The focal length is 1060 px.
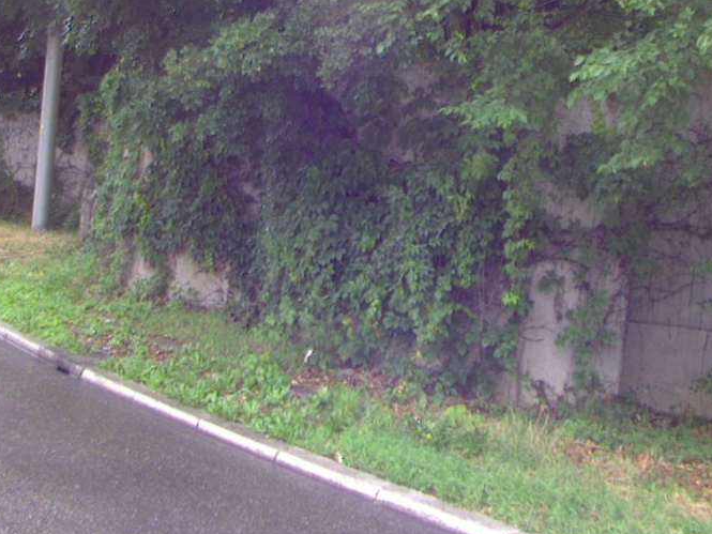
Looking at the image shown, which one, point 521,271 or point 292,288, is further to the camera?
point 292,288

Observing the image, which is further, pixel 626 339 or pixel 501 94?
pixel 626 339

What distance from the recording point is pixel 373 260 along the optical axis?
9975 millimetres

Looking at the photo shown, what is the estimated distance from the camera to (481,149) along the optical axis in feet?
28.7

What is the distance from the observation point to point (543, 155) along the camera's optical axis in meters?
9.23

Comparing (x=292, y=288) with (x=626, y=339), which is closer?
(x=626, y=339)

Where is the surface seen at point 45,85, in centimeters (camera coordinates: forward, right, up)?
(2429, -724, 408)

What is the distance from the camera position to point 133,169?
14.3 metres

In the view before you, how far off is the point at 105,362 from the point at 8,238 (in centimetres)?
1083

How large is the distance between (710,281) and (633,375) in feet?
3.67

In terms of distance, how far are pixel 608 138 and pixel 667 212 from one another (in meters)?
1.25

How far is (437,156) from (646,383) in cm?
298

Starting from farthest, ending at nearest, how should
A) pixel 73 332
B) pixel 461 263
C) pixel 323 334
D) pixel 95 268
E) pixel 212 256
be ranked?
pixel 95 268 → pixel 212 256 → pixel 73 332 → pixel 323 334 → pixel 461 263

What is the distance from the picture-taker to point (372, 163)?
9.95m

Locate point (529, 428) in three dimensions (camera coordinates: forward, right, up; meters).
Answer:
(7.89, 1.28, -1.15)

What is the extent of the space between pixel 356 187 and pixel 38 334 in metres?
3.89

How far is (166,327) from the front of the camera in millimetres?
11588

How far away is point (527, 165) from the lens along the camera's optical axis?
7763mm

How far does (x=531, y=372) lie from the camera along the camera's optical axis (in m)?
9.55

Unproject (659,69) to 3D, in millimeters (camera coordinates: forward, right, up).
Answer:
(6085, 1746, 1101)

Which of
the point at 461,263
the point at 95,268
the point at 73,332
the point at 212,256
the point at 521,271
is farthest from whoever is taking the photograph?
the point at 95,268

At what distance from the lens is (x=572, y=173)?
28.4 ft

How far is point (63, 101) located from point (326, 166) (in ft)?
52.6
